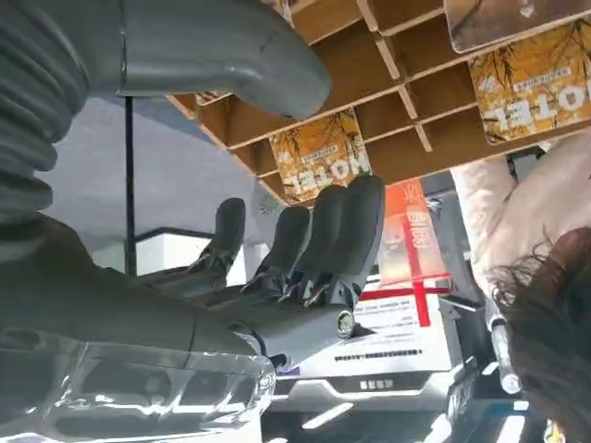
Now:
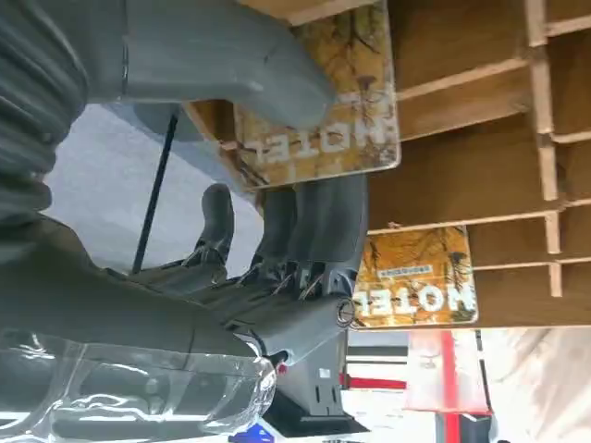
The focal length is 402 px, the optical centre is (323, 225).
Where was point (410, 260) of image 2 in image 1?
[322, 145]
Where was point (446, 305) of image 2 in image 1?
[351, 171]
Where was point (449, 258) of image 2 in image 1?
[347, 137]
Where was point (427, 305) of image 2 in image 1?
[339, 174]
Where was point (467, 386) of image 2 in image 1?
[426, 258]
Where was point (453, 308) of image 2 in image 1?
[356, 172]
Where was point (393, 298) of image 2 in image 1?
[316, 175]
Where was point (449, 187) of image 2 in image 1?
[333, 84]
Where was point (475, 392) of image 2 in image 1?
[433, 262]
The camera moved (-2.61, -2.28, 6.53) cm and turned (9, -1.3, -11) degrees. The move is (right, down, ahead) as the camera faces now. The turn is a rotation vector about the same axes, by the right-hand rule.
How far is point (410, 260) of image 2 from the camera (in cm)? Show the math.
Match in image 1: (322, 145)
Lens distortion: small
With the camera's turn undone = (322, 145) rotated by (-9, 1.3, 11) degrees = (340, 211)
Shift in x = 340 - 410 = -70 px
Pixels from centre = 340 - 323 = 17 px
Depth = (focal length * move right - pixels from centre * move ahead) / shift = (402 * (-2.61) - 17 * 6.53) / (-70) = (-1049.22 - 111.01) / (-70) = -1160.23 / (-70) = 16.6 cm
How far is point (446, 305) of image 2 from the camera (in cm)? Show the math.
Match in image 1: (351, 171)
Lens distortion: small
With the camera's turn undone = (351, 171) rotated by (-9, 1.3, 11) degrees = (364, 241)
Shift in x = 364 - 446 = -82 px
Pixels from centre = 364 - 323 = 41 px
Depth = (focal length * move right - pixels from centre * move ahead) / shift = (402 * (-2.61) - 41 * 6.53) / (-82) = (-1049.22 - 267.73) / (-82) = -1316.95 / (-82) = 16.1 cm
